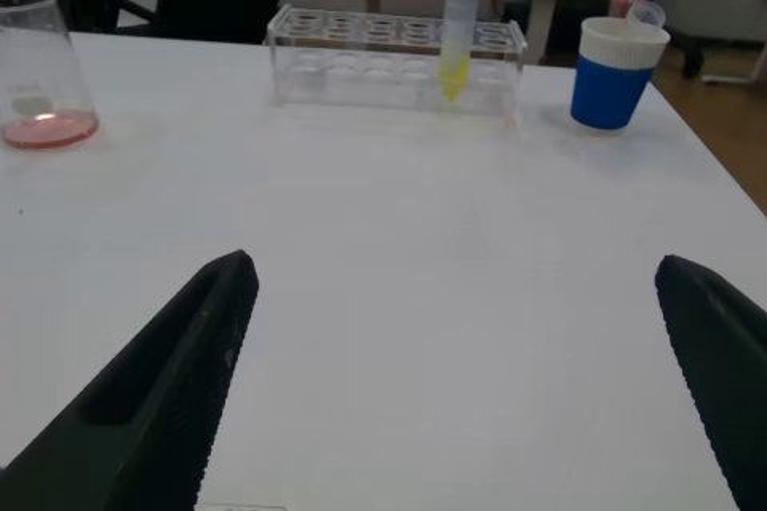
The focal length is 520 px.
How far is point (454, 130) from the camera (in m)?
0.50
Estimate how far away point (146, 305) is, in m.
0.31
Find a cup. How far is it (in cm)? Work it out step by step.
Pixel: (622, 42)
Opposite edges: (579, 61), (653, 71)
Size in pixels = √((653 − 579)² + (71 − 61)²) = 75 px
True size ≈ 6.8 cm
Depth = focal length × true size / size in pixels = 520 × 6.8 / 75 = 47.1 cm
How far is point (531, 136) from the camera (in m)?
0.50
